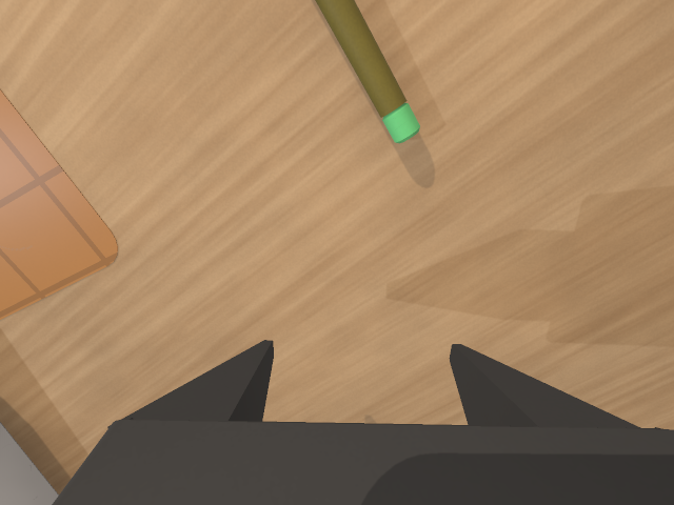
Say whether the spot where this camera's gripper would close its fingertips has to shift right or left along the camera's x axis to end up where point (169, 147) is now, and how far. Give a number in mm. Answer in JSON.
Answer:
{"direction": "left", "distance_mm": 66}

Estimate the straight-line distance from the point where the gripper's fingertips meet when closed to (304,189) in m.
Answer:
0.059

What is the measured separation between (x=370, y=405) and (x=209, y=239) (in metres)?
0.107

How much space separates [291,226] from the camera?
0.127m

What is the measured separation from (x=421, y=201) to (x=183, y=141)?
3.37 inches

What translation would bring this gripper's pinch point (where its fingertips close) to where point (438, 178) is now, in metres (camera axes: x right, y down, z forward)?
(0.027, -0.058, 0.009)

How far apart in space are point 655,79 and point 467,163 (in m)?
0.060

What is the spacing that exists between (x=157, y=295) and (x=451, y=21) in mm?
144

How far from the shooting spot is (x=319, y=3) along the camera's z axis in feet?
0.309

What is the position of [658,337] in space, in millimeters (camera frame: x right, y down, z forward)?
(136, 36, 143)

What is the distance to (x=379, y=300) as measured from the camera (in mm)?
139

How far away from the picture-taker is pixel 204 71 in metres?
0.107

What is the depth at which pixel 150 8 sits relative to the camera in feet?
0.332

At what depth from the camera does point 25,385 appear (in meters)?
0.162

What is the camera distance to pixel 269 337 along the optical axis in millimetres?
148

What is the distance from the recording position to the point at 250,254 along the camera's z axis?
0.132 m

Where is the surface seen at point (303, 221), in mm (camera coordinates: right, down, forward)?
(-12, -12, 126)

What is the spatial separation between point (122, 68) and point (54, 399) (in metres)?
0.159

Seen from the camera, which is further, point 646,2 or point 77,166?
point 77,166

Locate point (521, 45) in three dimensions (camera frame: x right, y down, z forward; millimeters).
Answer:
(56, -63, 103)

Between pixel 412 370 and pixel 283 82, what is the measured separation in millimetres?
127

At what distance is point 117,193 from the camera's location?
0.124 metres
